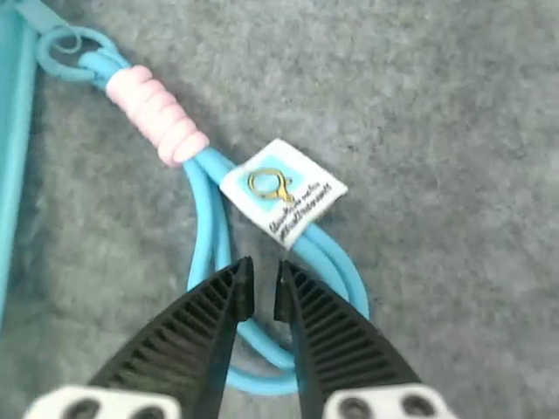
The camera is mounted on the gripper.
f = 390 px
In the camera's image, would moving the white tag seen at [280, 188] straight to the left head it toward the pink ribbed grip seen at [144, 99]?
yes
Suppose two copies of the pink ribbed grip seen at [144, 99] slid sideways at the same speed in opposite directions. Which way, right or left, is the one that exits the photo first going?
left
If a horizontal line swept down the image from its top edge, which would it touch first, the pink ribbed grip seen at [144, 99] or the white tag seen at [280, 188]?
the pink ribbed grip
